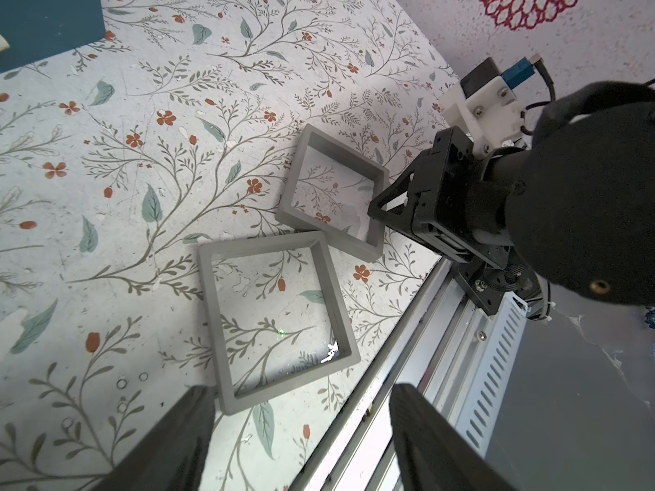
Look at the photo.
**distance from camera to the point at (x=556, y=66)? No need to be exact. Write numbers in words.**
Fifty centimetres.

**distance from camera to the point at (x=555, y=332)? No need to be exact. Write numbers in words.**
Thirty-nine centimetres.

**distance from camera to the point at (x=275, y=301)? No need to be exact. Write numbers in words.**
Twenty-two centimetres.

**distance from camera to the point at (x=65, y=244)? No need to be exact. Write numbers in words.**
Seventeen centimetres.

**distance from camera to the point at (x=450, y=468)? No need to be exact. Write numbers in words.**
Six centimetres.

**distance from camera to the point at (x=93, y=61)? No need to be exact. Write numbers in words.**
Twenty-two centimetres.

